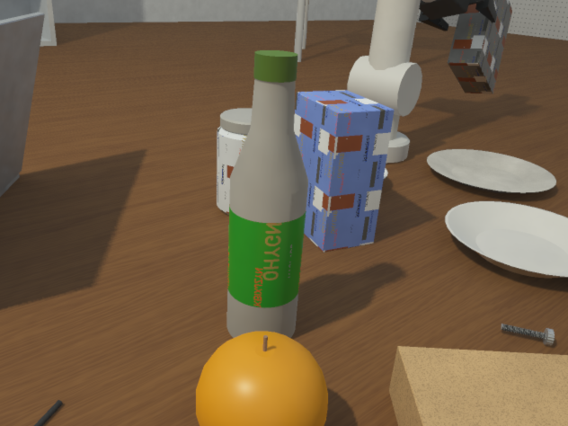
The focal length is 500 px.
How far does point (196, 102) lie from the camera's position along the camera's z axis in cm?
115.2

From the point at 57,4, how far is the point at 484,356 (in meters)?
2.746

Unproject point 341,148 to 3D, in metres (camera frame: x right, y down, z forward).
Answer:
(0.058, -0.066, 0.512)

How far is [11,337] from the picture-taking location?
403 millimetres

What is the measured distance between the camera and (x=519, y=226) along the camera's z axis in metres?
0.639

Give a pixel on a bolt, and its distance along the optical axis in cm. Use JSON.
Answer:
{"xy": [544, 335], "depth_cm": 44.0}

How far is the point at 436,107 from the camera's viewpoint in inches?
49.58

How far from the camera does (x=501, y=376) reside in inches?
13.45

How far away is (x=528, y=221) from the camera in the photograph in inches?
25.31

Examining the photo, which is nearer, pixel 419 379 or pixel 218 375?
pixel 218 375

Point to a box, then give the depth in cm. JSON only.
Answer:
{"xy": [341, 164], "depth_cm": 52.1}

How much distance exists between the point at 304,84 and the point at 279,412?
1241 millimetres

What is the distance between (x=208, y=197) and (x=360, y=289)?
0.269 meters

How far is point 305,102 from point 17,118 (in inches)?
14.41

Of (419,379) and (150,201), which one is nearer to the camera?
(419,379)

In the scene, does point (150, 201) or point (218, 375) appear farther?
point (150, 201)

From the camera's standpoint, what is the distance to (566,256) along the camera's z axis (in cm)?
58.3

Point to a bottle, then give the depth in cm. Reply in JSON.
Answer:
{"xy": [267, 207], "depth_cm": 35.8}

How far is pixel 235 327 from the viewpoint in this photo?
0.416 meters

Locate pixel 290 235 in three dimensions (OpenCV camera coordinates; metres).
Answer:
(0.005, 0.016, 0.375)
